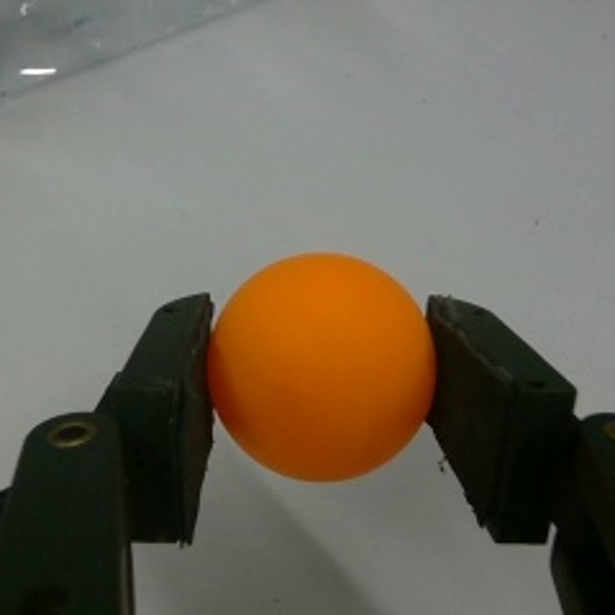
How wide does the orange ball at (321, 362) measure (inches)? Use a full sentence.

In reality, the orange ball at (321, 362) is 1.3 in wide.

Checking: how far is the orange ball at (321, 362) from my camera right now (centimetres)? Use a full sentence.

Seen from the camera, the orange ball at (321, 362) lies at a depth of 7.0 cm.

